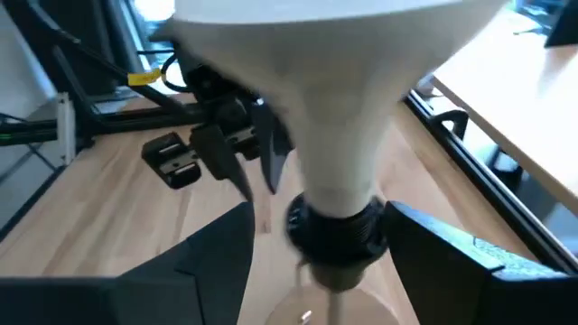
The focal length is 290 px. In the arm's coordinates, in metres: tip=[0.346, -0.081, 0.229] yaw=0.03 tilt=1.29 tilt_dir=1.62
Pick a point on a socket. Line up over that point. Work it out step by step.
Socket: at (334, 230)
Where the gripper would land: (322, 213)
Gap right in the image ≈ 0.005 m
Gap up in the image ≈ -0.004 m
Image right, in the arm's axes = (cos(yaw), sin(yaw)) = (cos(0.03), sin(0.03)) = (1.000, 0.030)
Image up, in the arm's axes = (-sin(yaw), cos(yaw)) = (-0.030, 1.000)
Move = gap right * image right + gap up * image up = 0.005 * (1.000, 0.030) + (-0.004) * (-0.030, 1.000) = (0.005, -0.004) m
Target = tip + move = (0.346, -0.081) + (0.005, -0.004) = (0.351, -0.085) m
Distance to move = sqrt(0.005^2 + (-0.004)^2) = 0.006 m
Lined up to begin with (within 0.02 m)? 0.006 < 0.02, so yes
